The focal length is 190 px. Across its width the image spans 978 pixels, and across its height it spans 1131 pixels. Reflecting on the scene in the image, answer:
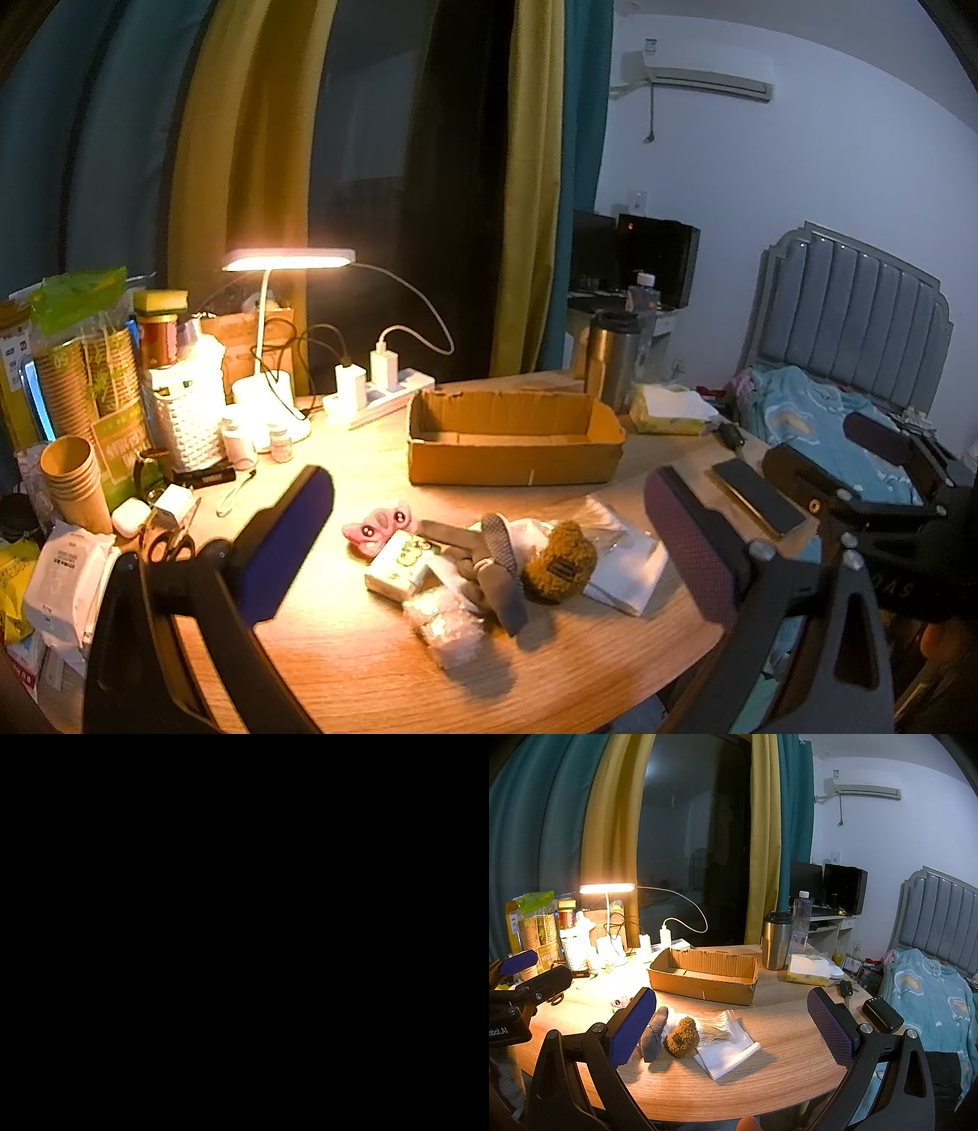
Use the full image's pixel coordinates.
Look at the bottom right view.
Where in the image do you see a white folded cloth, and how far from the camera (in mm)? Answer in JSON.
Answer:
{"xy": [727, 1055], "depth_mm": 277}

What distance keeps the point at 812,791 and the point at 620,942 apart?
6.310 feet

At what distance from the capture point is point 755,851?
100.8cm

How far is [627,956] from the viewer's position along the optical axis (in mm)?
594

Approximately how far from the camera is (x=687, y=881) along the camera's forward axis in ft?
3.550

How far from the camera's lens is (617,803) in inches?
21.14

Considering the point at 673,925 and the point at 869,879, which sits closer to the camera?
the point at 673,925

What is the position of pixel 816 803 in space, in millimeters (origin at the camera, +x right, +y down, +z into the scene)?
(1013, -1541, 1660)

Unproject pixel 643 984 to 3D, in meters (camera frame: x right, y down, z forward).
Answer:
(-0.238, 0.139, 0.459)

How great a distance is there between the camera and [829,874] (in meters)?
1.671

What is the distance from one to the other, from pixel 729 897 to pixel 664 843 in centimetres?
55.7

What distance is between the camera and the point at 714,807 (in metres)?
1.042

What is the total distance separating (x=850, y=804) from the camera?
1.428 metres

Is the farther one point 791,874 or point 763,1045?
point 791,874

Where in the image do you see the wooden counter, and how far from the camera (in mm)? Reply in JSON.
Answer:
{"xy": [780, 1086], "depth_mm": 218}

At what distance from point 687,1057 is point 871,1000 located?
43.2 cm

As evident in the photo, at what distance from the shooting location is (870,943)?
1.666 meters

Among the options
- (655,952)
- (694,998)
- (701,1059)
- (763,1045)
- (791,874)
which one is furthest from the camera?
(791,874)

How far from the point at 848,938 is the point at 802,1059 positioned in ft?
5.838
